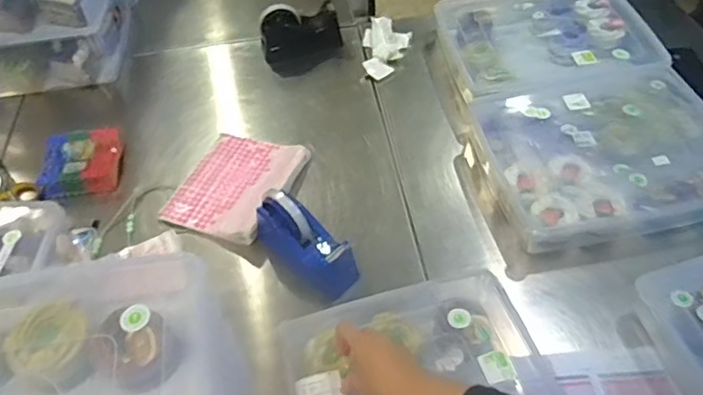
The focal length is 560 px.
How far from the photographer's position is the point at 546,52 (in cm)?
103.6

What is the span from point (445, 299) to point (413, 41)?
0.580 meters

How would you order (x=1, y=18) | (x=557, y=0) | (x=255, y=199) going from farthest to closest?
(x=557, y=0) > (x=1, y=18) > (x=255, y=199)

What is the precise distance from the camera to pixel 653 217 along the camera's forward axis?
0.769m

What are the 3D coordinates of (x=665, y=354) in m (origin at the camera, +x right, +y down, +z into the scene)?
(0.379, 0.190, 0.677)

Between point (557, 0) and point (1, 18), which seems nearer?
point (1, 18)

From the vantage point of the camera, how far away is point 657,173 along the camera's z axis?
790mm

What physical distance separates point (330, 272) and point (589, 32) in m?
0.667

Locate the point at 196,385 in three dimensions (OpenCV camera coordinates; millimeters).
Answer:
(-136, 165, 492)

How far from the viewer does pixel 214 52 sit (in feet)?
3.845

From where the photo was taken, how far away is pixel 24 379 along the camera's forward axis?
481mm

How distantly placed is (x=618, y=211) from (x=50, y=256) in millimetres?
806

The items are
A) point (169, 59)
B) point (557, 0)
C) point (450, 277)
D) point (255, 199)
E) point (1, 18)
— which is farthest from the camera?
point (169, 59)

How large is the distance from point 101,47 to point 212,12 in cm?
148.8

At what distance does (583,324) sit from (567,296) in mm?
41

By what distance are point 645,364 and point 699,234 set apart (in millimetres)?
236

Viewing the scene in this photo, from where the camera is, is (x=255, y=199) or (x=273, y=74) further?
(x=273, y=74)

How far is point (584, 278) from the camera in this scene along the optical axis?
761 millimetres

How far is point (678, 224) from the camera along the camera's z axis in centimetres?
78.0

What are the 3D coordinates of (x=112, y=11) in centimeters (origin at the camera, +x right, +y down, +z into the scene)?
(-46.7, -36.3, 109.4)

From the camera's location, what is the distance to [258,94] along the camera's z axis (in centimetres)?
118.4

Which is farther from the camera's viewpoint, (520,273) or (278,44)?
(278,44)

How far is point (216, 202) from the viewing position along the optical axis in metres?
0.879
